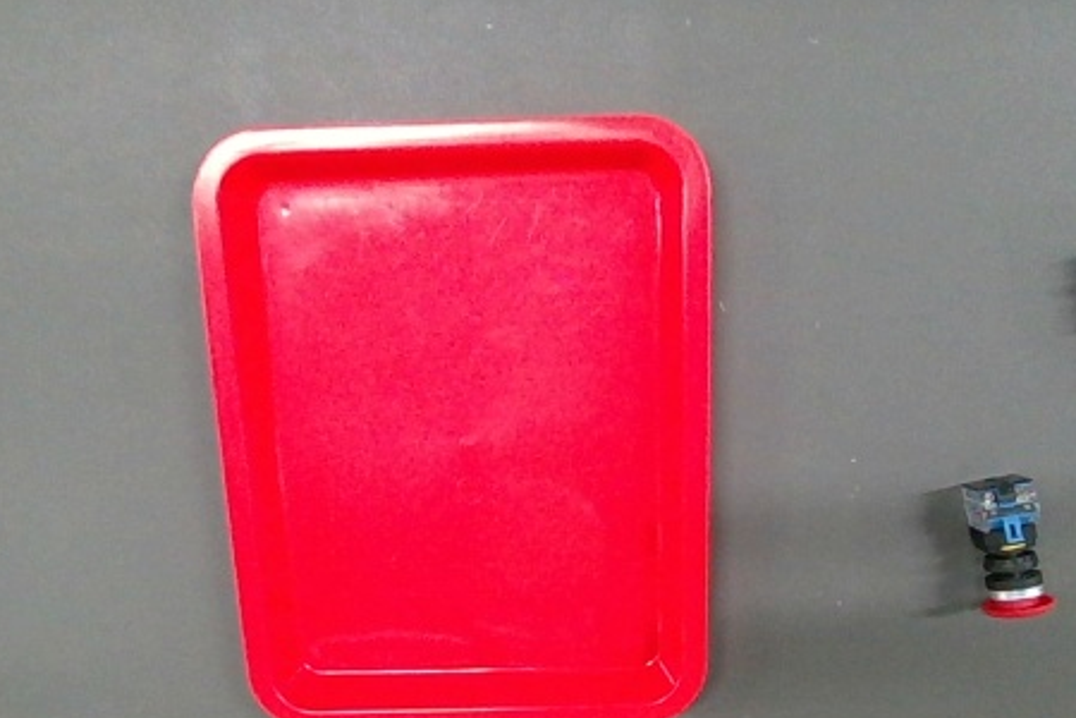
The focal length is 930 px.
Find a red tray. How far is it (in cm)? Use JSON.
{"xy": [455, 422], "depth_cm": 52.5}
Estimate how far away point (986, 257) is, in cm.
50.0
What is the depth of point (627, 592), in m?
0.55
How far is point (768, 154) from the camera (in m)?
0.49
